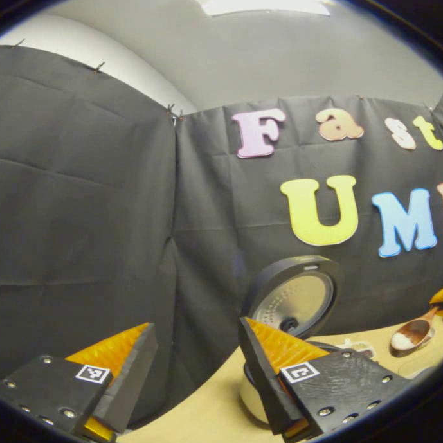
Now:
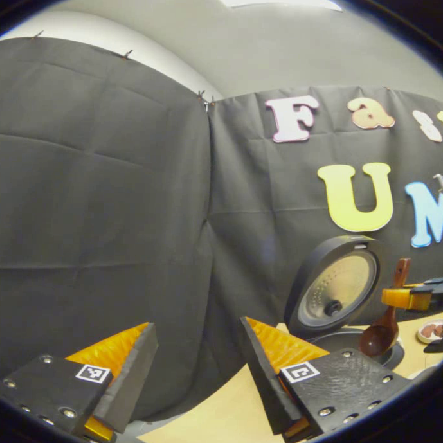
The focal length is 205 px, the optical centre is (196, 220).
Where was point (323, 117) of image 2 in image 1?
[289, 131]
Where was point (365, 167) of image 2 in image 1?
[329, 180]
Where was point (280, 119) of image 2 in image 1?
[245, 133]
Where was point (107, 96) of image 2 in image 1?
[73, 113]
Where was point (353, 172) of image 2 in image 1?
[317, 186]
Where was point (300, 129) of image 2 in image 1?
[265, 144]
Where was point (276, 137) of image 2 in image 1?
[240, 153]
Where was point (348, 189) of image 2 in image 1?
[311, 203]
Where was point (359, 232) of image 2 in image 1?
[322, 247]
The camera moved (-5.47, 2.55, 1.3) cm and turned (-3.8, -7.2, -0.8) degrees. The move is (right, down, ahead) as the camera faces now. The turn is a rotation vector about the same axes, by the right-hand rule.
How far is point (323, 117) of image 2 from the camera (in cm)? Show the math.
Same point in image 1: (289, 131)
Lens distortion: too large to triangulate
Depth by eye ~ 78.1 cm
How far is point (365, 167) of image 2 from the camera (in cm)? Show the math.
Same point in image 1: (329, 180)
Lens distortion: too large to triangulate
Depth by eye ~ 64.0 cm
